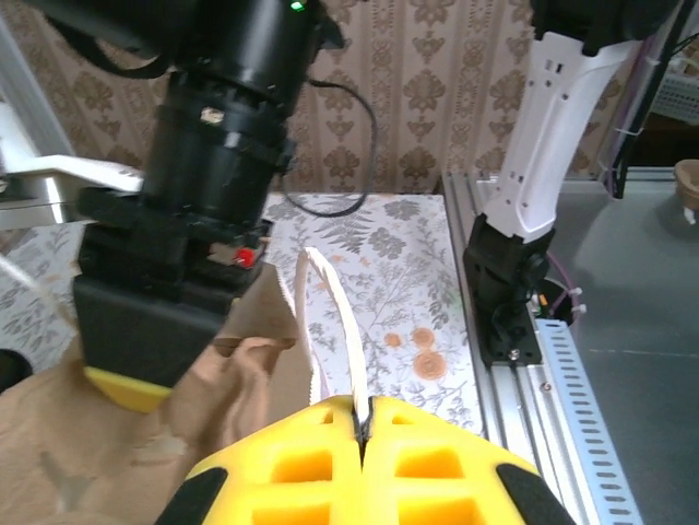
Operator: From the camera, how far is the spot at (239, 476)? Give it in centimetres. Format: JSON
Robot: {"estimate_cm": 6.2}
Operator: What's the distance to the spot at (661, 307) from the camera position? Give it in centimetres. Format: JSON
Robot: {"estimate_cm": 57.0}
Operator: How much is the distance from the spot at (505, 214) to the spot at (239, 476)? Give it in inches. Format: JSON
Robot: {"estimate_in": 17.0}
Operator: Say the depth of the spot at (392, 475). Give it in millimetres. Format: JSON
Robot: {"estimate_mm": 62}
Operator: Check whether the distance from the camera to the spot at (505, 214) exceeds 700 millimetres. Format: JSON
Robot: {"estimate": false}
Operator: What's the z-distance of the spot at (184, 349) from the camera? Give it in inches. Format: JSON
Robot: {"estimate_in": 6.8}
